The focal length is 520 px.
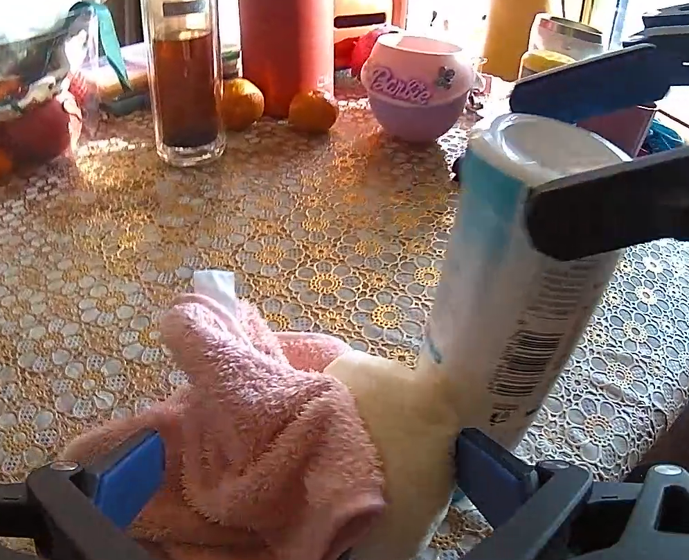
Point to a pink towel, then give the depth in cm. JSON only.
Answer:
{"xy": [260, 439], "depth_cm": 15.0}

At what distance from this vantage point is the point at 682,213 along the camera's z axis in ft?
0.288

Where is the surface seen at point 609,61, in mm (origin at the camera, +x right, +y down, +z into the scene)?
(80, -66, 131)

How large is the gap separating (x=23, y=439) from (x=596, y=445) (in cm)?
29.6

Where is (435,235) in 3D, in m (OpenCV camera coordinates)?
(0.067, -0.033, 0.377)

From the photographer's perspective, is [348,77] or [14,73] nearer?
[14,73]

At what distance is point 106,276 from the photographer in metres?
0.317

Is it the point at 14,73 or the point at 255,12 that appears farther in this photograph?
the point at 255,12

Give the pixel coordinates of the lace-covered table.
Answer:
(108,280)

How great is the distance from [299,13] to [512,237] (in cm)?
43.8

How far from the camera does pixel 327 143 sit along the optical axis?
19.26 inches

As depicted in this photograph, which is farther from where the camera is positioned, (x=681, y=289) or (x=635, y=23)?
(x=635, y=23)

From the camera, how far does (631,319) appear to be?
321 millimetres

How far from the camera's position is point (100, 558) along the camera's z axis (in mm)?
58

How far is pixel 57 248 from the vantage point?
0.339 metres

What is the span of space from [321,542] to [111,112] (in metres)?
0.545

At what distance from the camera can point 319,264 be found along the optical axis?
1.117 ft

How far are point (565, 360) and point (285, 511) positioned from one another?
0.323 ft

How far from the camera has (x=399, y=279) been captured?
1.094 feet

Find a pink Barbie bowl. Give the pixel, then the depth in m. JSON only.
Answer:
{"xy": [416, 86], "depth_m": 0.432}
